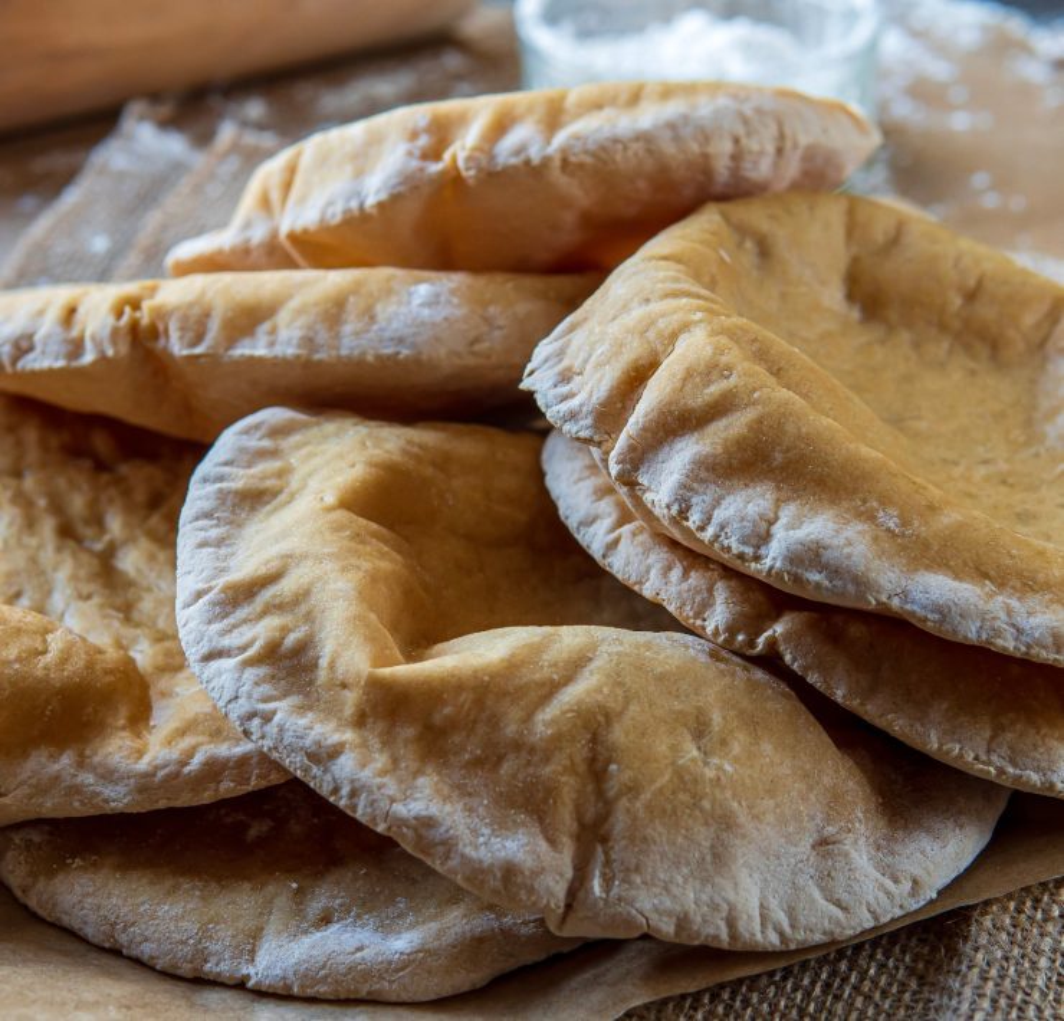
The longest measurement of the flatbread seen at <535, 698> is around 15.5 cm.
